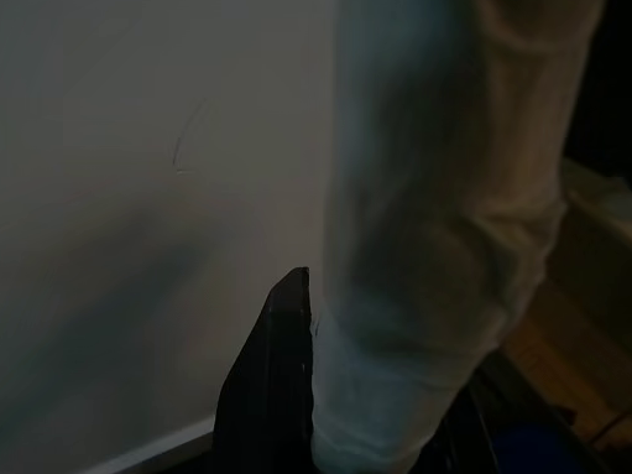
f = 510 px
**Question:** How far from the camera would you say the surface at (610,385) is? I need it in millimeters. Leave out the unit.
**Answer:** 878

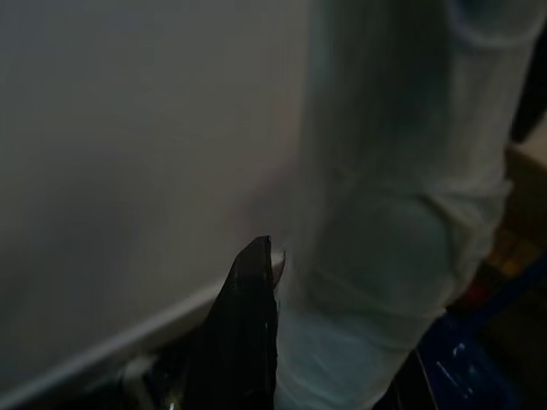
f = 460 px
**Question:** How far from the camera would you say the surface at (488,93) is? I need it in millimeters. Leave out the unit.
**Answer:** 49

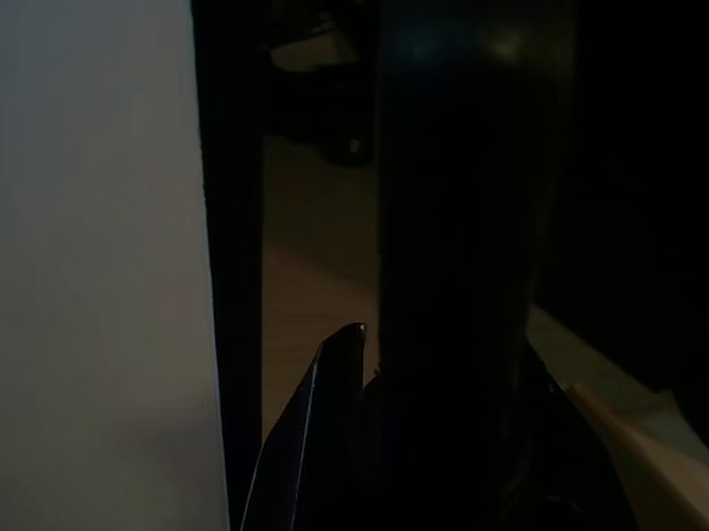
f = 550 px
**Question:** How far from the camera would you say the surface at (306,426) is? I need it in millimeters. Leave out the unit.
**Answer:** 75

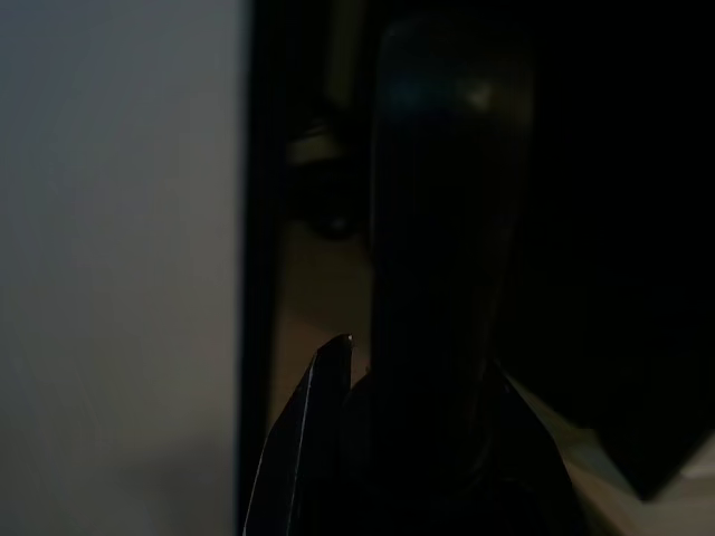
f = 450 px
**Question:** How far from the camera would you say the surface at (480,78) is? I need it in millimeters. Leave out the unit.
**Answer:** 50

